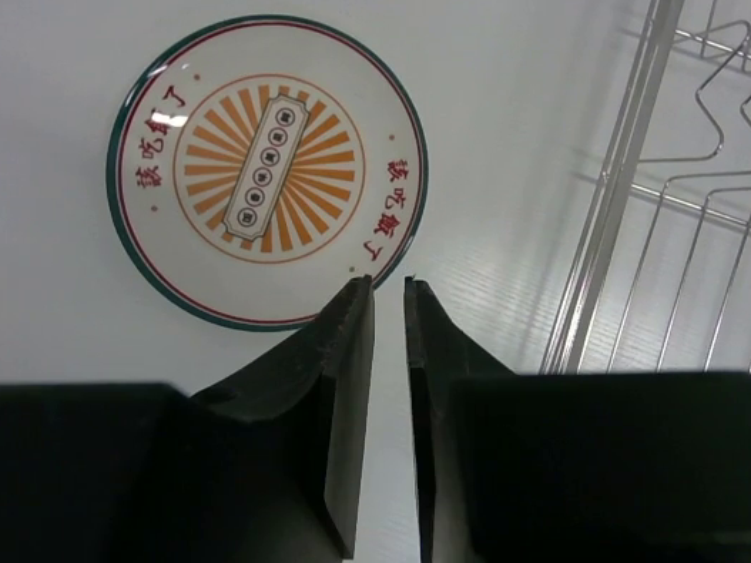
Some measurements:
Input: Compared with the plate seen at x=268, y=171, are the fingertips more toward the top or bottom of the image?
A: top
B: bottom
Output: B
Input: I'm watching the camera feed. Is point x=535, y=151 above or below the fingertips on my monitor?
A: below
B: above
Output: B
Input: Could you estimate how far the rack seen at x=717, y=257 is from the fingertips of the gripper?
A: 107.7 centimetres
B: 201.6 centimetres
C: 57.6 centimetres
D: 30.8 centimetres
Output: D
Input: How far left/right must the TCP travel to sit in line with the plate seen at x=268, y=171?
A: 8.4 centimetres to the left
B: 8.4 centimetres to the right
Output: A
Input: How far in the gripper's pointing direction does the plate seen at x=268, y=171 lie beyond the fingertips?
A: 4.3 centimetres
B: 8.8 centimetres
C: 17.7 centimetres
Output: C
